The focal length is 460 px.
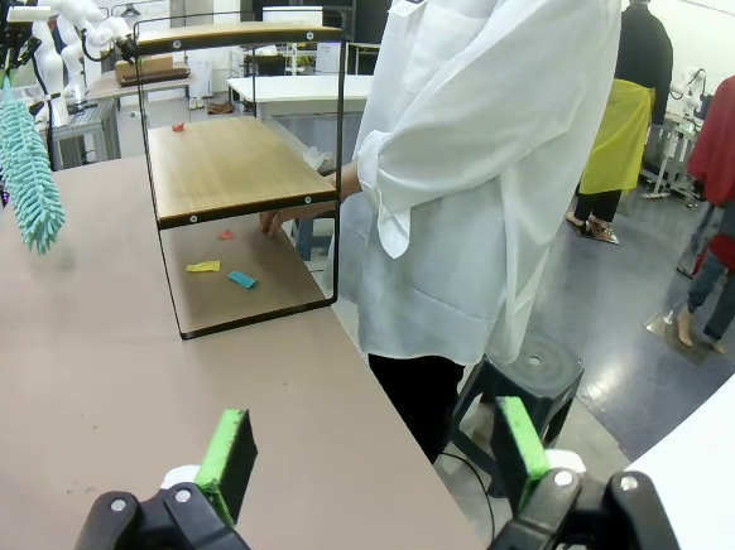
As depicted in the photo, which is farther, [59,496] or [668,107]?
[668,107]

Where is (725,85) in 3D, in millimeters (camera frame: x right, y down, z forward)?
(1540, -821, 1392)

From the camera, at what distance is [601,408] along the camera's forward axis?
1.537 m

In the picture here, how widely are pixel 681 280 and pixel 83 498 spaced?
9.975 ft

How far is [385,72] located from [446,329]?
0.375 meters

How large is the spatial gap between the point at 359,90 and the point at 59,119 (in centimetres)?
154.2

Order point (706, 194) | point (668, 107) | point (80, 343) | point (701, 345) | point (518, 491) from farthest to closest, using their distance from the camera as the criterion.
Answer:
point (668, 107) > point (701, 345) > point (706, 194) > point (80, 343) > point (518, 491)

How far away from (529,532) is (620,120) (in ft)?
10.169

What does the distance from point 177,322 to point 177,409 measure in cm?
14.8

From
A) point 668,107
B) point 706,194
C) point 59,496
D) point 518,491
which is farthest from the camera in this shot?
point 668,107

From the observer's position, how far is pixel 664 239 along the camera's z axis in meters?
2.890

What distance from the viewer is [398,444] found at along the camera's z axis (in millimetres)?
420

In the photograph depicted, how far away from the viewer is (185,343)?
1.680ft

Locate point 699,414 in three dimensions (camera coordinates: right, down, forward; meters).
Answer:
(0.431, 0.177, 0.459)

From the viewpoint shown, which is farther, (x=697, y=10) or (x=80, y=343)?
(x=697, y=10)

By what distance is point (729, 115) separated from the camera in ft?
4.525

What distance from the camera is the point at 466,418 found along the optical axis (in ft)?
4.514

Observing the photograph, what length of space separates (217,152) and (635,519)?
643 mm

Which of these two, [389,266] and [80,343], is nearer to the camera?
[80,343]

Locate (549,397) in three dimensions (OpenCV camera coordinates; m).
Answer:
(0.470, 0.313, 1.077)

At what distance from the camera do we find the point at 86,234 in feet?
2.358

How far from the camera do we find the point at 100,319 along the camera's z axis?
53.1 cm

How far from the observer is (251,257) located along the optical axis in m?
0.691
